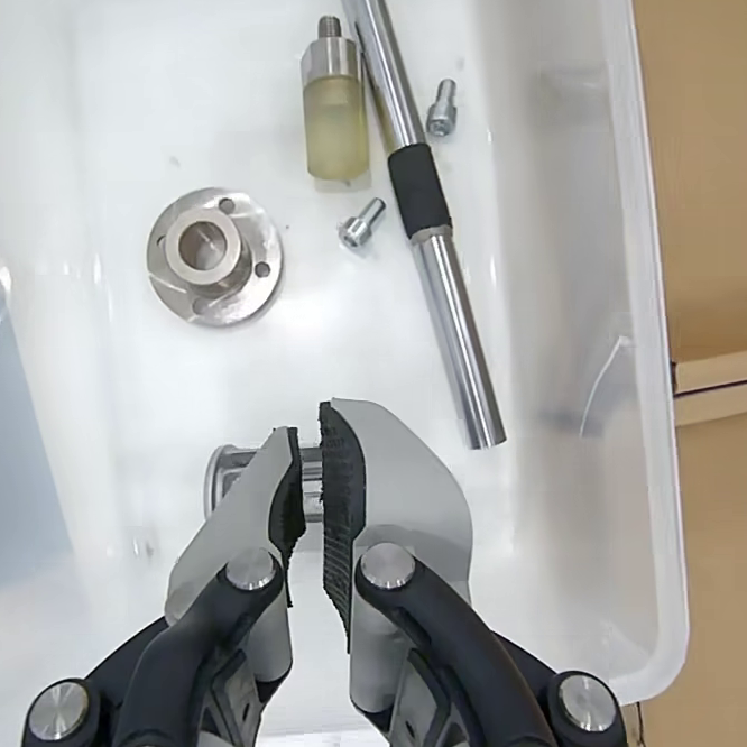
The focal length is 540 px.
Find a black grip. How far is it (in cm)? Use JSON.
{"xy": [411, 167], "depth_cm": 22.3}
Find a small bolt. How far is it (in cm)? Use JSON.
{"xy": [441, 118], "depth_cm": 23.3}
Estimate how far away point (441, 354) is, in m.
0.240
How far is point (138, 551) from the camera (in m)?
0.239
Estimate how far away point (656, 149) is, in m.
0.234
